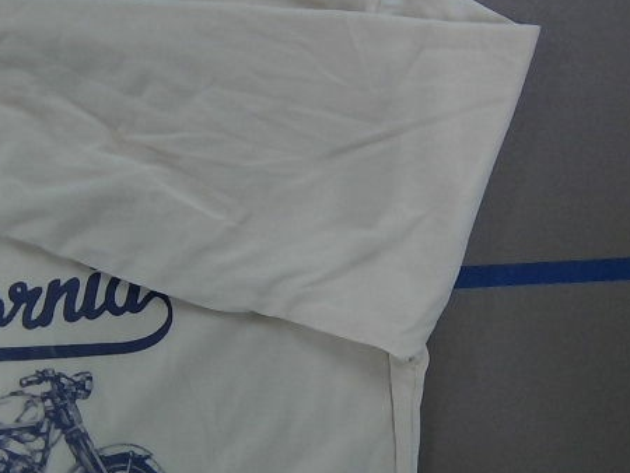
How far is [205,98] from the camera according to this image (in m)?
0.294

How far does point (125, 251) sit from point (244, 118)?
0.079m

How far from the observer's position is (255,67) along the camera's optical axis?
0.960 feet

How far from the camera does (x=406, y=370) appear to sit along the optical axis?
27.9cm

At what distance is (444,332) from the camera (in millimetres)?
289

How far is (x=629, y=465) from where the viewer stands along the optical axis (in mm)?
283

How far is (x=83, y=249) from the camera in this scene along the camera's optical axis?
0.289 meters

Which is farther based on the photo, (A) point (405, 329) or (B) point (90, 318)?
(B) point (90, 318)

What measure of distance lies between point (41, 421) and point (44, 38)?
17.3cm

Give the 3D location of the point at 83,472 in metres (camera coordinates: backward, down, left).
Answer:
(-0.293, 0.104, 0.102)

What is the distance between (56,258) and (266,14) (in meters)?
0.144

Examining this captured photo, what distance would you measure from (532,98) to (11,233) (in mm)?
241

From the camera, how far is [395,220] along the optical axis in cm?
28.2

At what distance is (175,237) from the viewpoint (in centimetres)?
28.7

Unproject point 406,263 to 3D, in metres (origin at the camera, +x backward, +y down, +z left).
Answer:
(-0.277, 0.012, -0.039)

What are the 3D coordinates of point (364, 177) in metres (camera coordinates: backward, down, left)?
(-0.285, -0.026, -0.022)

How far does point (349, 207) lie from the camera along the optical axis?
0.285 meters

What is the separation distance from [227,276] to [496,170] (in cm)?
12.9
